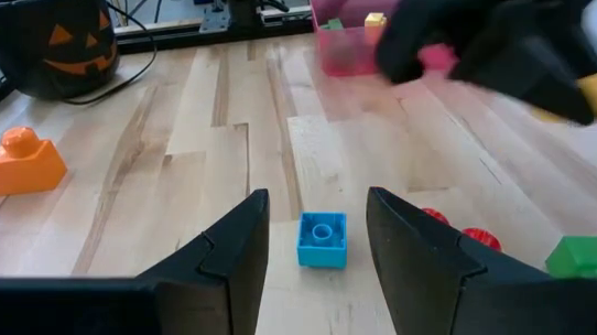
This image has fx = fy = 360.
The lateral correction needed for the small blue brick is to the right.
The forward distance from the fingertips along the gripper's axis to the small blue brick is 114 millimeters.
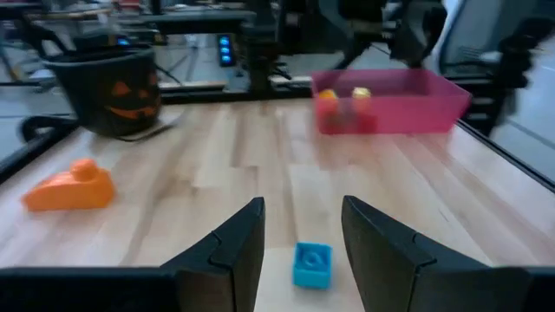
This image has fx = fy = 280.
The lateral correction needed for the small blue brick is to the right.
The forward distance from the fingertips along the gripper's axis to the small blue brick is 106 millimeters.
